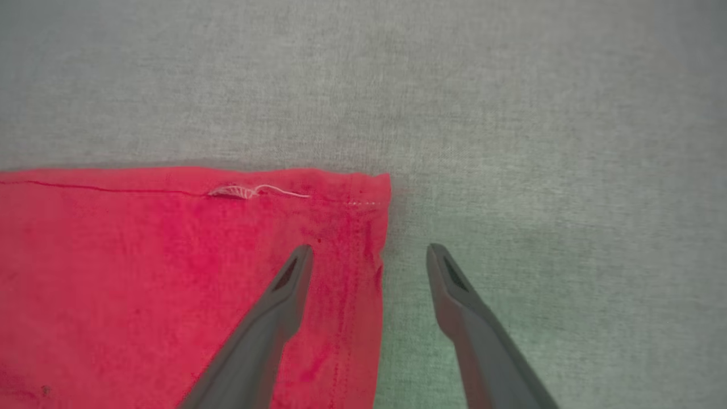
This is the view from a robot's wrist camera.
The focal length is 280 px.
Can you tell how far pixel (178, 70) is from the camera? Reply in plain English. The range from the camera to pixel (178, 70) is 15.7 cm.
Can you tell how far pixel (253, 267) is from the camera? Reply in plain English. The range from the camera to pixel (253, 267) is 12.5 cm.
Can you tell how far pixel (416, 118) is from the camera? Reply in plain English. The range from the camera to pixel (416, 118) is 14.7 cm.
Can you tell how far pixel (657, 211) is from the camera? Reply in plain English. The range from the camera to pixel (657, 211) is 13.3 cm.
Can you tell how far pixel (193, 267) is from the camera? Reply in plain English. The range from the camera to pixel (193, 267) is 12.7 cm.
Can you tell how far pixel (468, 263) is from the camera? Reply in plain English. The range from the camera to pixel (468, 263) is 13.3 cm.
